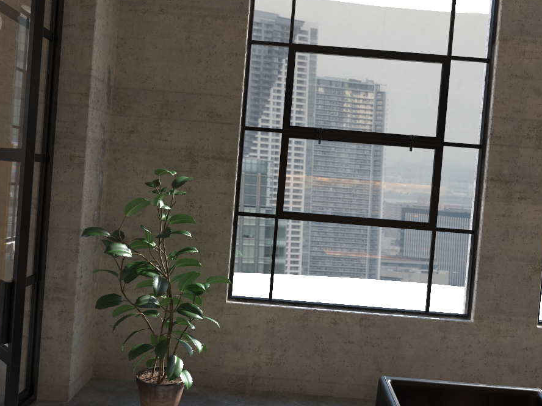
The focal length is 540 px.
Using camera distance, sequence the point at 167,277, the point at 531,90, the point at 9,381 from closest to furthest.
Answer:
1. the point at 9,381
2. the point at 167,277
3. the point at 531,90

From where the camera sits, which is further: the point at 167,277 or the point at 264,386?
the point at 264,386

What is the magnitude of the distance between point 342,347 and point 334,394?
13.6 inches

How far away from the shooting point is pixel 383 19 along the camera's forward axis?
153 inches

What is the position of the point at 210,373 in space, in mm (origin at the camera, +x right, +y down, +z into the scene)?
(-435, 1233, 3945)

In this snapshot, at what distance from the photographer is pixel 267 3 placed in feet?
12.8

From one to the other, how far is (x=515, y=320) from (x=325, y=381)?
1.43 meters

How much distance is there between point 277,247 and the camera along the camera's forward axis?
3971mm

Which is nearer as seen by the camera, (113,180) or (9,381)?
(9,381)

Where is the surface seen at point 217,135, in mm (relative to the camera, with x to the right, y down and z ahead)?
(-382, -483, 3865)

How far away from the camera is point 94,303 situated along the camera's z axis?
3.88 meters

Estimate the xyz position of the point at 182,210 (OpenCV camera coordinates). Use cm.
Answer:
(-63, 5, 389)

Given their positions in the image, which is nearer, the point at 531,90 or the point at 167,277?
the point at 167,277

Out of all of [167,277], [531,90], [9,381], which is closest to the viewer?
[9,381]

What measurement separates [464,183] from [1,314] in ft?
10.3

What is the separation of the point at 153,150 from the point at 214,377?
1697 mm

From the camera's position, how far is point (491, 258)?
3.88 m

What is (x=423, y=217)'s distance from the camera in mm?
3950

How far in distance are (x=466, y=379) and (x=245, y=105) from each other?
254cm

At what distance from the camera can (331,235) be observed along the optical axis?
3.96 metres

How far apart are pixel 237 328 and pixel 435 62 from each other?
2396 mm

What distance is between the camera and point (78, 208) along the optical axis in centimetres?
346

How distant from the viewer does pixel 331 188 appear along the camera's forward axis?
3.95 metres
